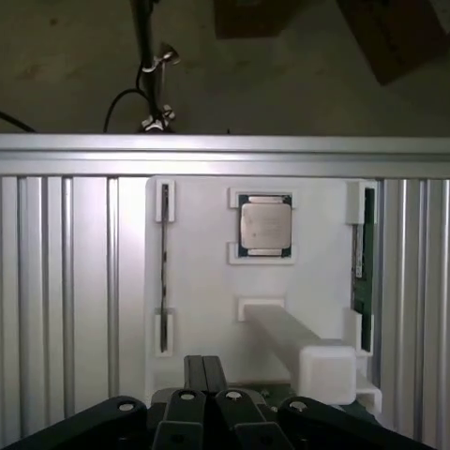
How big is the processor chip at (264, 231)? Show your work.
Real size ≈ 5.1 cm
Edge pixels: (264, 256), (265, 195)
Apparent size = √((265 − 264)² + (256 − 195)²) = 61 px
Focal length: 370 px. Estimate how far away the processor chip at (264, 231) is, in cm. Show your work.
Distance from the camera = focal length × real size / apparent size = 370 × 5.1 / 61 = 30.9 cm
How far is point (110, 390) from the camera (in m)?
0.328
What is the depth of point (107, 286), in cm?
32.7
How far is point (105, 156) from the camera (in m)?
0.324
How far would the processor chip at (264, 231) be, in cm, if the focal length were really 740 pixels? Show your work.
Distance from the camera = focal length × real size / apparent size = 740 × 5.1 / 61 = 61.9 cm
